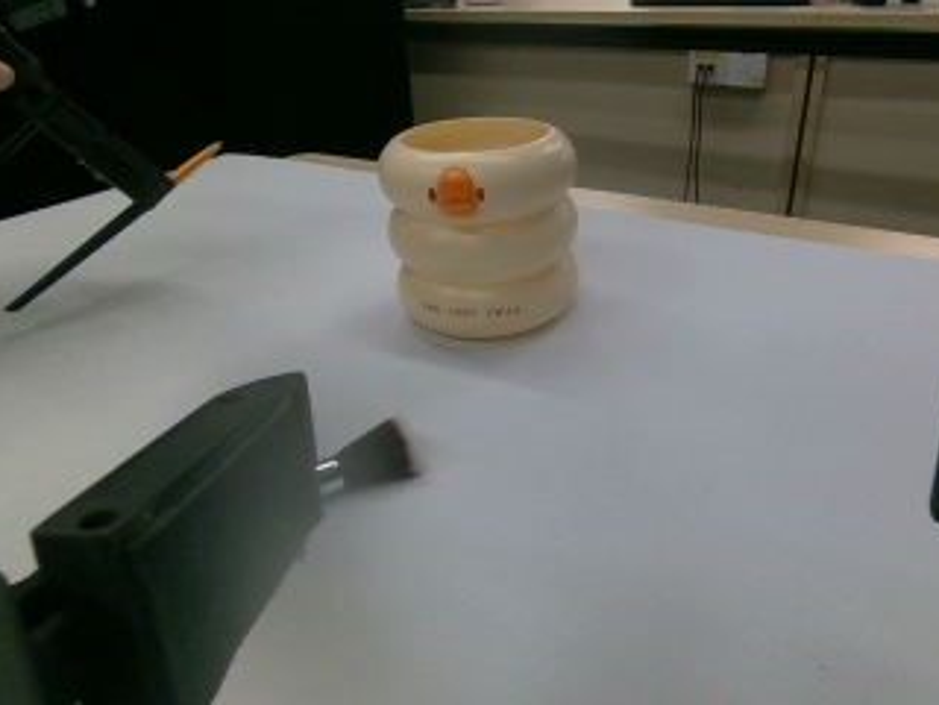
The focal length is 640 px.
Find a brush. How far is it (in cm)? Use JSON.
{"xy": [374, 462], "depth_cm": 25.0}
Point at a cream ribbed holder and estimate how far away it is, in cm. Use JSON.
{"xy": [476, 171], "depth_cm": 29.3}
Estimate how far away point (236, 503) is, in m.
0.068
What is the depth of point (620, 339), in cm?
34.3
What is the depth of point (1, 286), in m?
0.419
